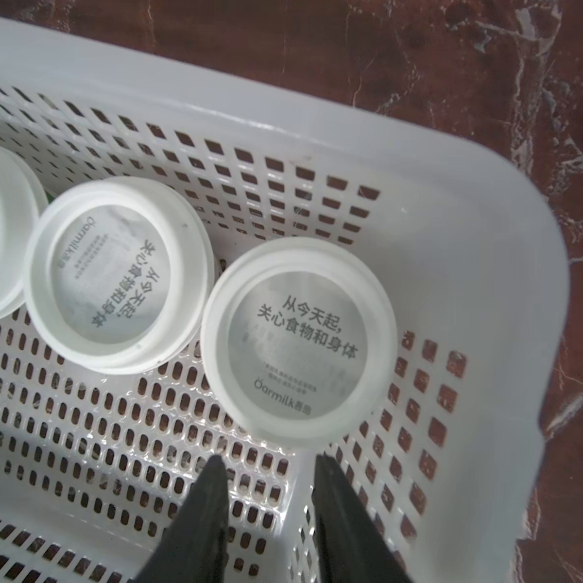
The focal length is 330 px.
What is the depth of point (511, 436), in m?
0.09
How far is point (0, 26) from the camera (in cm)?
10.0
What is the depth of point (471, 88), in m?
0.18
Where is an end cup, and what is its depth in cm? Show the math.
Location: (298, 342)
Edge pixels: (228, 268), (369, 415)
Size in pixels = √((369 − 228)² + (415 − 268)²) = 204 px
True size ≈ 6.8 cm
Depth = focal length × true size / size in pixels = 330 × 6.8 / 204 = 11.0 cm
